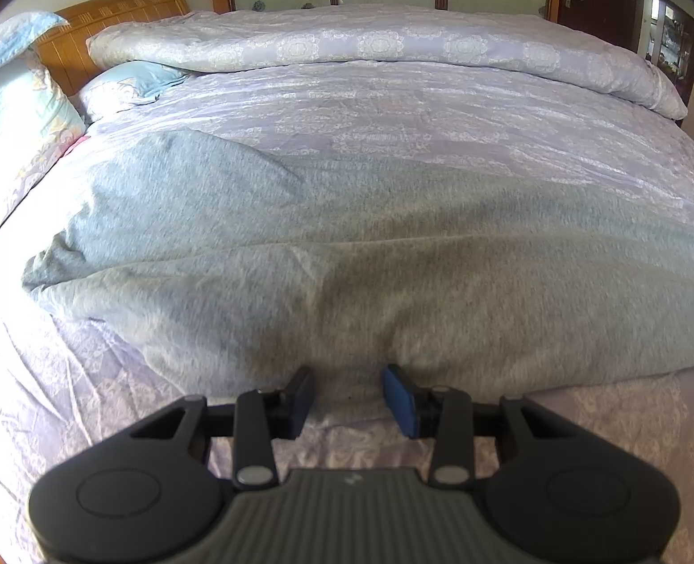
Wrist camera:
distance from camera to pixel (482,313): 149 millimeters
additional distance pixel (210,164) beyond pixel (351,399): 109 millimeters
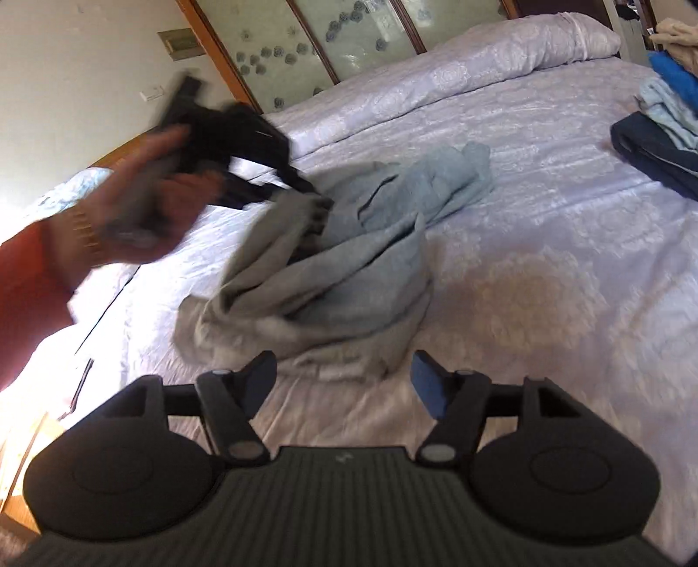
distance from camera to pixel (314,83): 2061 millimeters
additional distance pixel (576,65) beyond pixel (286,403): 355 millimeters
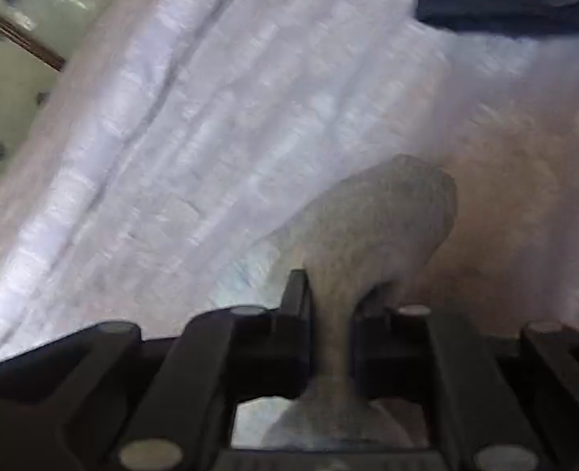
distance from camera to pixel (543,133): 261 millimeters
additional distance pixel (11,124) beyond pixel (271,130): 1792 millimeters
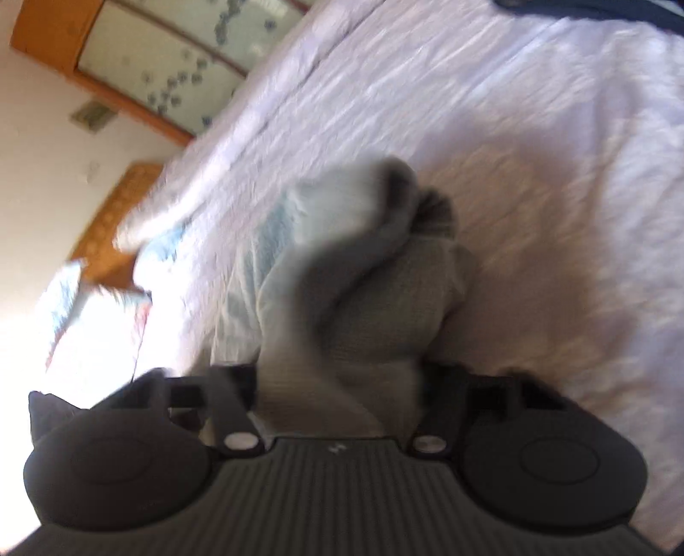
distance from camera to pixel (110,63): 1582 millimeters
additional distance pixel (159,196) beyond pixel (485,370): 1219 millimeters
